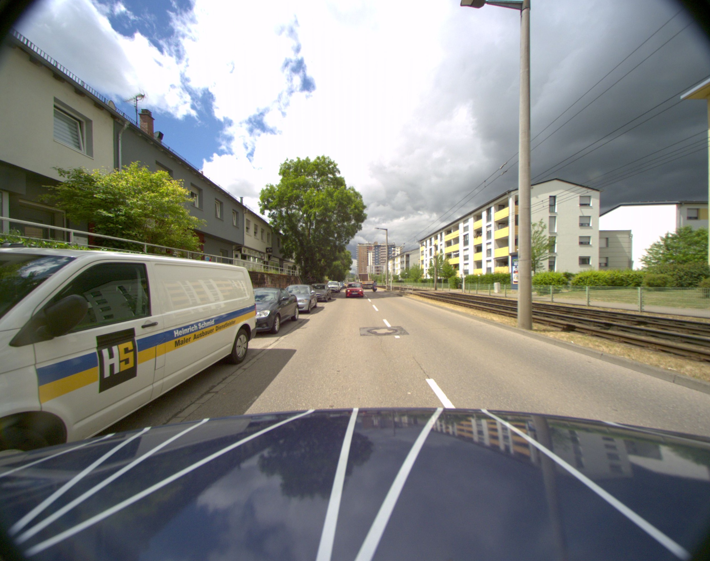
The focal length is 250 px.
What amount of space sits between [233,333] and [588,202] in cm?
4625

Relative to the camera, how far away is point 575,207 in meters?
33.6

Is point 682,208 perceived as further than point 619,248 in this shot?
No

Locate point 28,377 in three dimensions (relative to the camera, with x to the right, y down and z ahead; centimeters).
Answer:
(-227, 65, 172)

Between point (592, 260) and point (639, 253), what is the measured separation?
270 inches

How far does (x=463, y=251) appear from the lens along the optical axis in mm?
48285

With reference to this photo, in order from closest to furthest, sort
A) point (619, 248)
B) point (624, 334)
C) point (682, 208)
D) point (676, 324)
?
1. point (624, 334)
2. point (676, 324)
3. point (682, 208)
4. point (619, 248)

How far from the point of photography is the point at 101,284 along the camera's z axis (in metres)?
2.31

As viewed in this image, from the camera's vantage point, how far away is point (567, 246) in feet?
110

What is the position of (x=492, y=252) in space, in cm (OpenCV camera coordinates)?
(2101, -467, 3850)

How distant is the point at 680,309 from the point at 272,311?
18.4 m

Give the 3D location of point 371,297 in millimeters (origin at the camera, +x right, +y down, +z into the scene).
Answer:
(1486, 1425, 25502)

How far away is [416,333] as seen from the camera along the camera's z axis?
7.94 metres

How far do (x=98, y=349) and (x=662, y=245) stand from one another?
167 ft

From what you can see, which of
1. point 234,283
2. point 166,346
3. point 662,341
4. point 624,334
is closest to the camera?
point 166,346

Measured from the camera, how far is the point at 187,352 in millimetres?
3282

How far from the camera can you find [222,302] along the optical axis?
429cm

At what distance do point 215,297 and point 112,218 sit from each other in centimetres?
418

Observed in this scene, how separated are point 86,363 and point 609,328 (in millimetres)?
13211

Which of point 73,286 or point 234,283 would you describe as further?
point 234,283

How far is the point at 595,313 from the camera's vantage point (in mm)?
12735

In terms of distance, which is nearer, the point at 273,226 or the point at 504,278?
the point at 273,226

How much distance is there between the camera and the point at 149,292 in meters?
2.85
